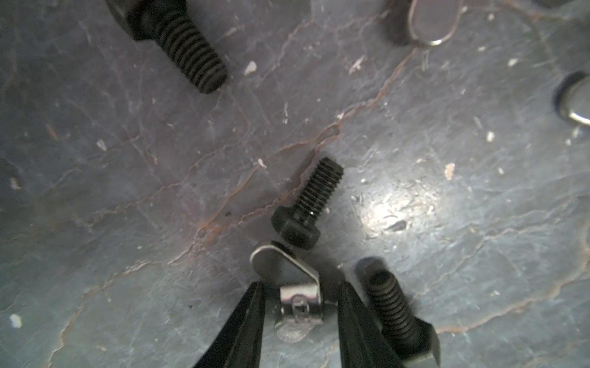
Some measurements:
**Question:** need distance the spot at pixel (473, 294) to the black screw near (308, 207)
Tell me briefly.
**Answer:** I get 8.9 cm.

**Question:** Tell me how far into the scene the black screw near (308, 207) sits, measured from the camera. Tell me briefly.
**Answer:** Depth: 7.7 cm.

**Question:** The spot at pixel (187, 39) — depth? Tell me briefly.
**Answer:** 6.7 cm.

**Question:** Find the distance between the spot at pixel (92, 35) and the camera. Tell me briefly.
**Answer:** The camera is 8.0 cm from the spot at pixel (92, 35).

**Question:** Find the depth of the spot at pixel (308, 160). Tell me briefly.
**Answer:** 8.6 cm or so.

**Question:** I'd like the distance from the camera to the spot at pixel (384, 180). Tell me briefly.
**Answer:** 8.6 cm from the camera.

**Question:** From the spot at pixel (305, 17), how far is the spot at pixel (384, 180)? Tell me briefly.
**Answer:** 6.6 cm or so.

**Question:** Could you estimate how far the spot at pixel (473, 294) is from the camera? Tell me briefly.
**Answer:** The spot at pixel (473, 294) sits about 9.5 cm away.

